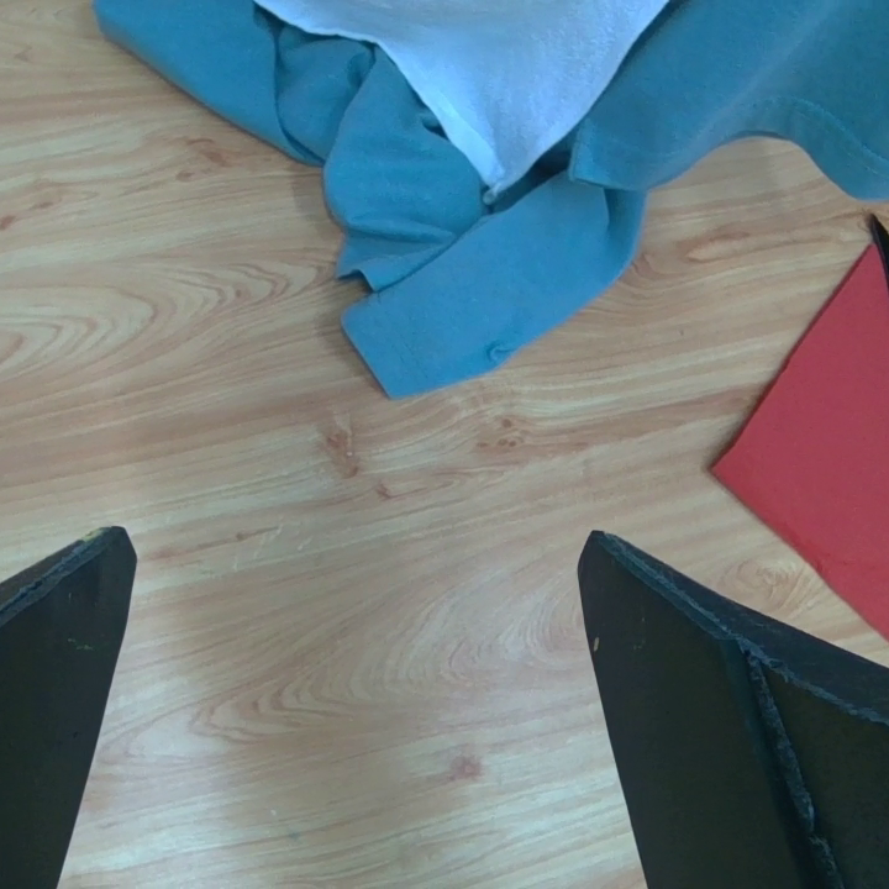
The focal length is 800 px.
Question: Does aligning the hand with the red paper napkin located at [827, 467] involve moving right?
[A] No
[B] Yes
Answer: B

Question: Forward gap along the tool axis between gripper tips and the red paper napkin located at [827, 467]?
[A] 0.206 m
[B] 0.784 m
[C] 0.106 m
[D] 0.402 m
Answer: A

